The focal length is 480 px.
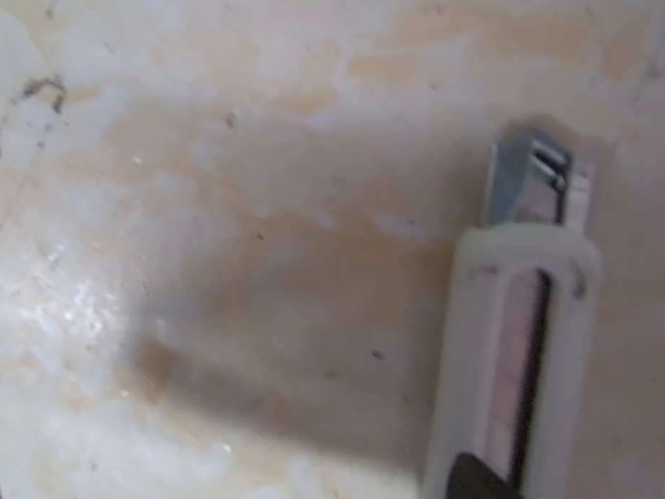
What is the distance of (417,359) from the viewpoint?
0.419 feet

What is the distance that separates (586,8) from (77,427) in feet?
0.51

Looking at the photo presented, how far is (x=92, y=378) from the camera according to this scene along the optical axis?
12.3 centimetres

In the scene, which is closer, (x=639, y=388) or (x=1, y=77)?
(x=1, y=77)

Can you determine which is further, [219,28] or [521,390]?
[521,390]

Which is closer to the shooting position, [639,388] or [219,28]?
[219,28]

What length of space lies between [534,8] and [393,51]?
29 mm

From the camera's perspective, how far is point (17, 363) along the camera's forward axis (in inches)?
4.75

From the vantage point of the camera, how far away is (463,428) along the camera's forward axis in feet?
0.43

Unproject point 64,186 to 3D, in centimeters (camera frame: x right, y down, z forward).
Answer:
(-7.0, -1.5, 11.3)

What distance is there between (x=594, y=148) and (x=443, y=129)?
1.23 inches

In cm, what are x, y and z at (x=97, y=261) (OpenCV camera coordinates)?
(-6.2, 0.3, 11.7)

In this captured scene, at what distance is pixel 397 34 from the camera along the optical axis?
0.372 feet

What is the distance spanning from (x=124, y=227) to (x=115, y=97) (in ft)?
0.10

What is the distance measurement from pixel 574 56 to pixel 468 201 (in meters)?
0.04

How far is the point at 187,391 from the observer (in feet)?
0.41

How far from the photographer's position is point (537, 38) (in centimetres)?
11.6

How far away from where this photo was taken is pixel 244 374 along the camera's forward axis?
0.13 metres

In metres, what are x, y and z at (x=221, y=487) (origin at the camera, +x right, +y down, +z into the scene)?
(-0.031, 0.060, 0.131)

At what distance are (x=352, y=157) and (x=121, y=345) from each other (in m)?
0.07

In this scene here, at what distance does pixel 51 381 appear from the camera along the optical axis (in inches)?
4.82
